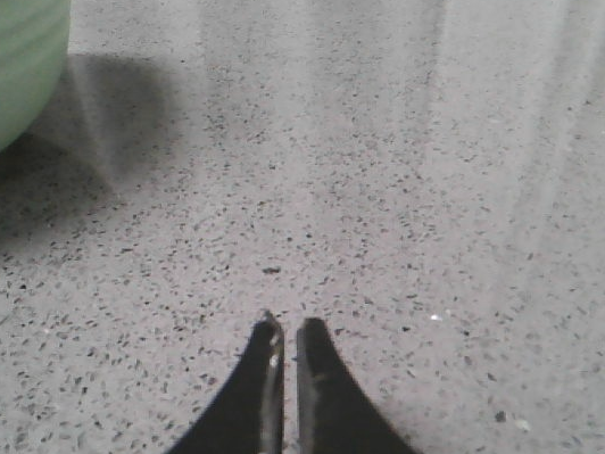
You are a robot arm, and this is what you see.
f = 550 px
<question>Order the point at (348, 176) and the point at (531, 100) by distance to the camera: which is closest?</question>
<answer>The point at (348, 176) is in front.</answer>
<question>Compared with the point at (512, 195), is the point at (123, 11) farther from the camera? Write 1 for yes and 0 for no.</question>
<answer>1</answer>
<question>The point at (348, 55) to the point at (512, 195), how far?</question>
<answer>It's about 15.9 centimeters.</answer>
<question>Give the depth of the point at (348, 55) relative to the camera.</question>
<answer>Around 34.4 centimeters.</answer>
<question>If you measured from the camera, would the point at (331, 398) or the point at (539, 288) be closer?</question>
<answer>The point at (331, 398) is closer to the camera.</answer>
